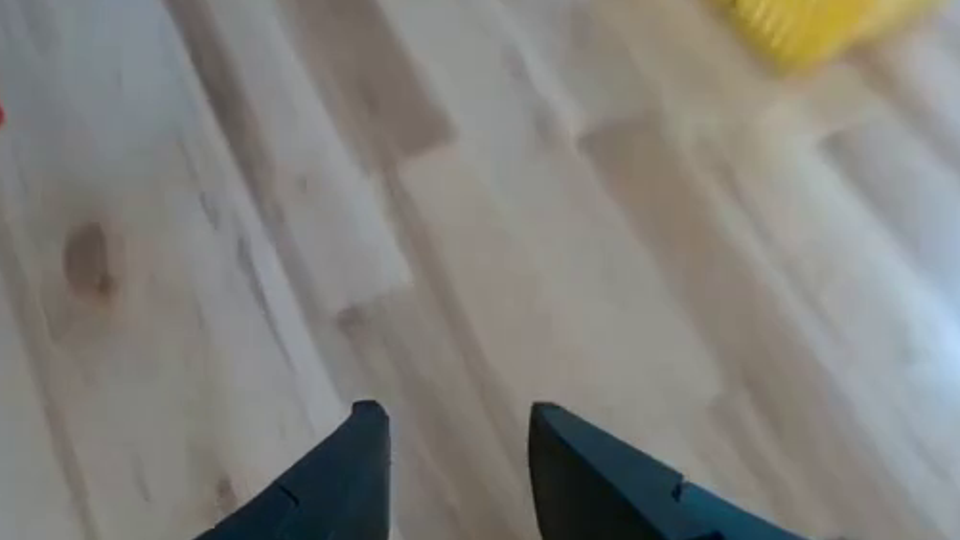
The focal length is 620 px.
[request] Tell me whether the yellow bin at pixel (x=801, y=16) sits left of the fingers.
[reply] no
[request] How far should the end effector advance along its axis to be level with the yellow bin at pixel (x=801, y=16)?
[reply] approx. 179 millimetres
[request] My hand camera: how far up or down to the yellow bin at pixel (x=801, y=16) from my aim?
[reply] 84 millimetres up
